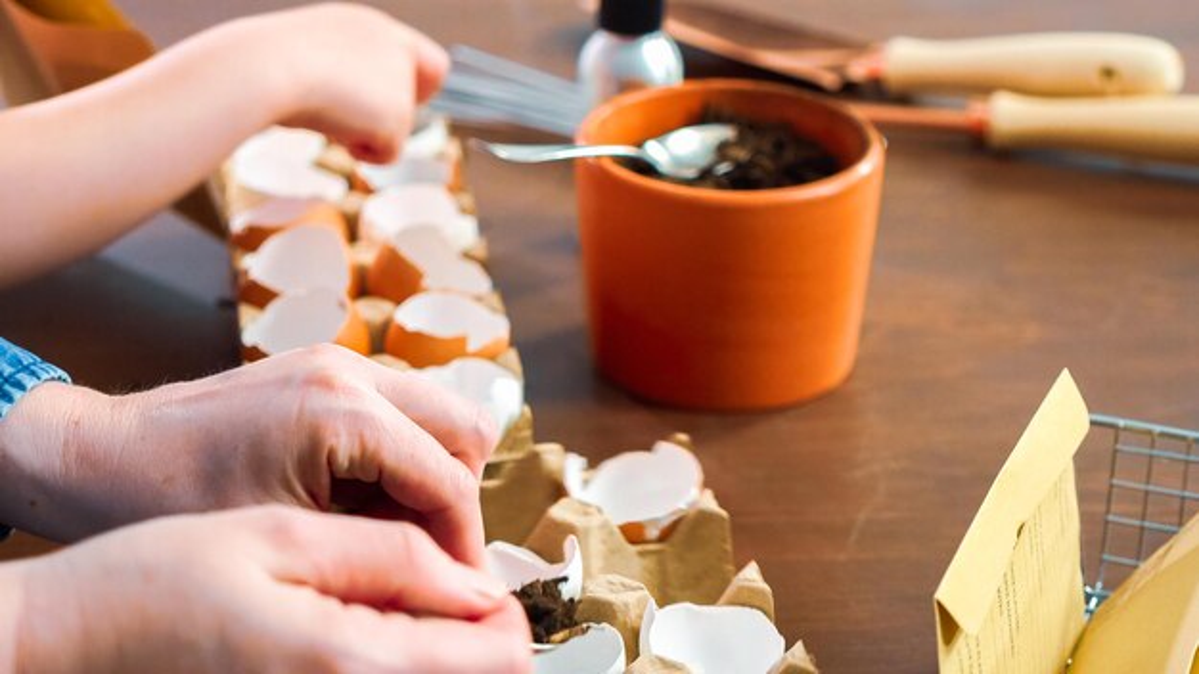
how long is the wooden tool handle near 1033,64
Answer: 13.6 centimetres.
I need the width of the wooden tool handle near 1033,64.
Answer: 2.8 centimetres.
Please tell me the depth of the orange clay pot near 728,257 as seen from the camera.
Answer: 78.4 centimetres.
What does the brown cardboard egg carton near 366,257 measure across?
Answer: 11.5 centimetres.
